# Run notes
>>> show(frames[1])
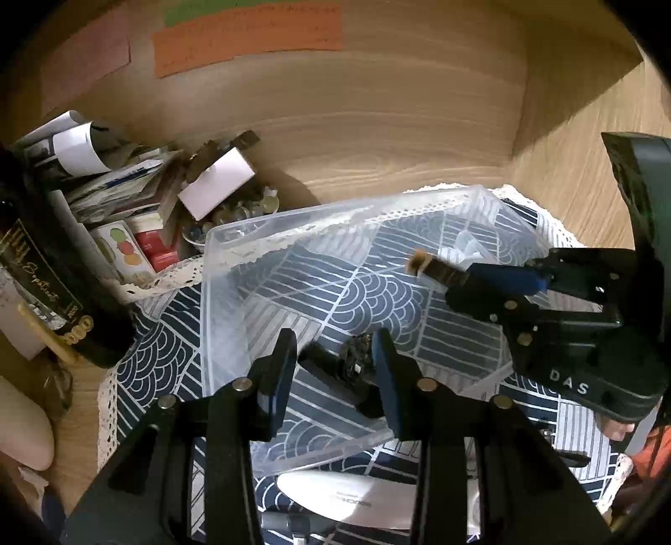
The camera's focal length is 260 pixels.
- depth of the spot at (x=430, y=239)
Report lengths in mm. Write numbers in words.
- Two hundred seventy-eight millimetres.
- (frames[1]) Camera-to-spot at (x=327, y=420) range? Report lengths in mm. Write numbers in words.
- One hundred forty-eight millimetres.
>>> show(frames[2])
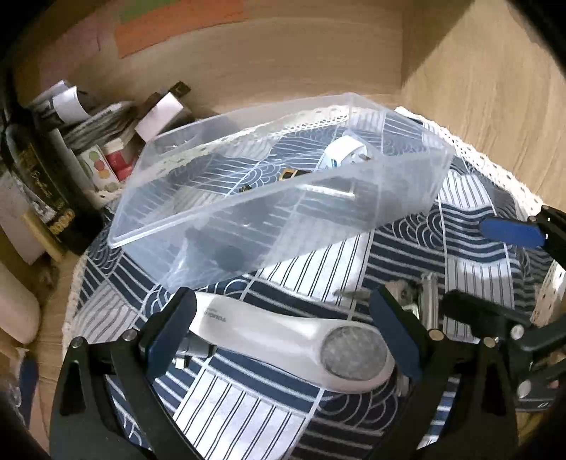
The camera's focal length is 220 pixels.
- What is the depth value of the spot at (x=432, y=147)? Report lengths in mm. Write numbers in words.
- One hundred forty-seven millimetres.
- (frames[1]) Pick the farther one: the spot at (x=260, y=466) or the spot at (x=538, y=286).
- The spot at (x=538, y=286).
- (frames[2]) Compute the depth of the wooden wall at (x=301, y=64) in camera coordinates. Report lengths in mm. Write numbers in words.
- Two hundred ninety-three millimetres.
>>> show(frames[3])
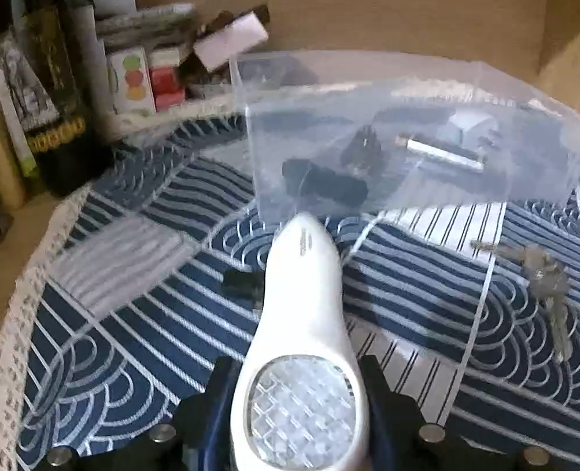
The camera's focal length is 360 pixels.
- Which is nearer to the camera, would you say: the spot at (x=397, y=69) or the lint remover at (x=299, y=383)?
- The lint remover at (x=299, y=383).
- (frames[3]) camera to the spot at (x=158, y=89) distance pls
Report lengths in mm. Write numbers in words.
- Three hundred nine millimetres.
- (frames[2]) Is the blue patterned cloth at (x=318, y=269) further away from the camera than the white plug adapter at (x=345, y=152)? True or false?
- False.
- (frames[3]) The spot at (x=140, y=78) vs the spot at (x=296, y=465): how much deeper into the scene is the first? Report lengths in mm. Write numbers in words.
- Two hundred seventeen millimetres.
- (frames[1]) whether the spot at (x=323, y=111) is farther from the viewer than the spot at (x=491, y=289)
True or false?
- True.
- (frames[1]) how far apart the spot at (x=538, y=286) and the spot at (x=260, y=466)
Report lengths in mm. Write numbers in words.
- One hundred seventy-seven millimetres.
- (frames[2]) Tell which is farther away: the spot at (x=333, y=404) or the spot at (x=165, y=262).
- The spot at (x=165, y=262).
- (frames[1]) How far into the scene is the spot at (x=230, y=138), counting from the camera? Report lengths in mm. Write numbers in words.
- Two hundred forty-five millimetres.
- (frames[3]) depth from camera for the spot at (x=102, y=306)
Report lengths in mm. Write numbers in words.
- One hundred fifty-seven millimetres.
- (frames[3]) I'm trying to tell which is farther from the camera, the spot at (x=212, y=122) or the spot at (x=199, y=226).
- The spot at (x=212, y=122).
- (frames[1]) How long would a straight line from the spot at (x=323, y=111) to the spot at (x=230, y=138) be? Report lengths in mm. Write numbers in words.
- One hundred ten millimetres.
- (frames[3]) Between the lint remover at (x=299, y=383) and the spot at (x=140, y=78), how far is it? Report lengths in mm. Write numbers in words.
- Three hundred eleven millimetres.
